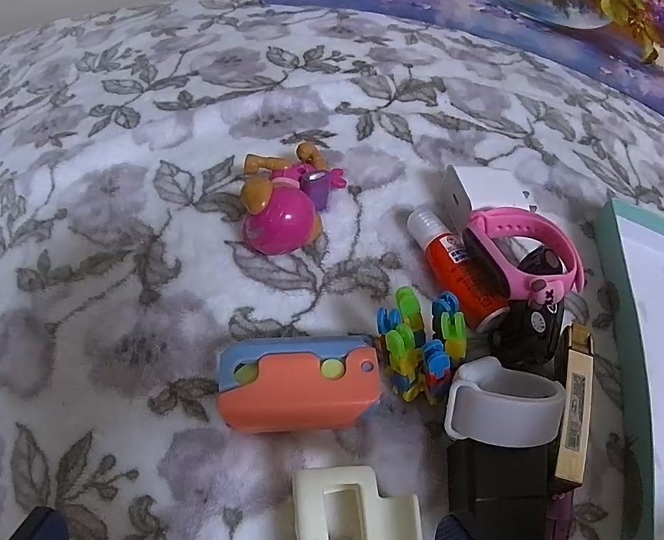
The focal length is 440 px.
**Question:** What's the z-distance of pixel [276, 111] from the camera? No need to be exact.
**Answer:** I'd estimate 315mm.

**Question:** Depth to pixel [32, 366], please. No need to be exact.
**Answer:** It's about 194mm away.

**Question:** Kindly provide the distance between pixel [173, 103] and pixel [456, 505]. No need to be exact.
**Answer:** It comes to 341mm.

**Question:** Quick check: how far is pixel [32, 366] from pixel [279, 75]? No need to be exact.
**Answer:** About 296mm apart.

**Question:** which of pixel [456, 505] and pixel [419, 81] does the camera see from farther away
**Answer:** Pixel [419, 81], it's more distant.

**Question:** Between pixel [195, 80] and pixel [419, 81], what's the distance? No need to be exact.
**Answer:** Roughly 184mm.

